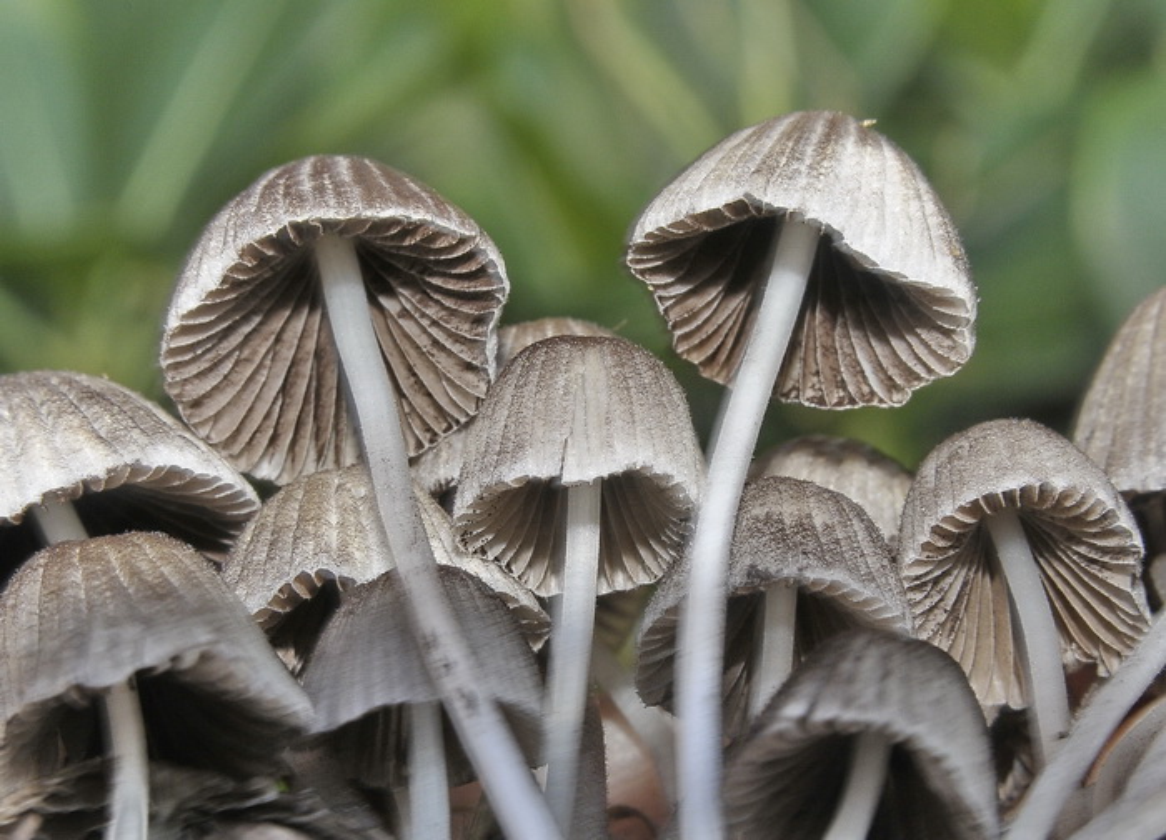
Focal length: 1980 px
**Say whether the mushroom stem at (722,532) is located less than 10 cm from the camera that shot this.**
Yep

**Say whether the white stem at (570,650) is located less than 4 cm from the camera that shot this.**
Nope

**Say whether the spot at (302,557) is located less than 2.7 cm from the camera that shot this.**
Nope

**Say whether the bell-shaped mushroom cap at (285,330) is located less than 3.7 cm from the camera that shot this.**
Nope

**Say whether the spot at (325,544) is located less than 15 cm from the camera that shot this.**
Yep

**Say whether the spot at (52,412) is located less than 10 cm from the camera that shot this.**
Yep

